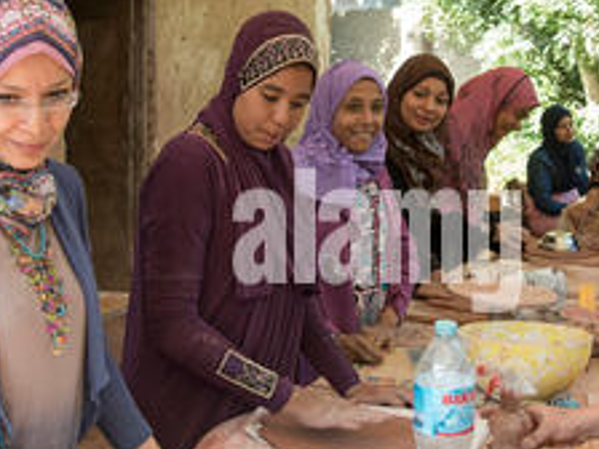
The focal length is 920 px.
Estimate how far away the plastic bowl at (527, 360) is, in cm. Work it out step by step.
Opposite edges: (461, 335), (592, 350)
True span ≈ 31.0 cm
Apparent span = √((592 - 461)² + (350 - 335)²) = 132 px
Depth = focal length · true span / apparent span = 920 · 31.0 / 132 = 216.1 cm
